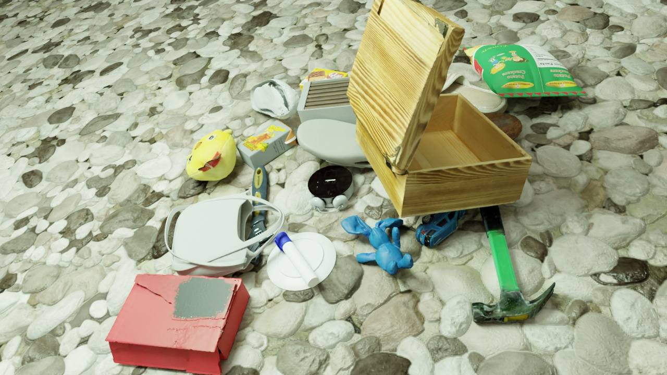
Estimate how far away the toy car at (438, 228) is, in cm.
86.7
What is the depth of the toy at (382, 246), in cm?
84.9
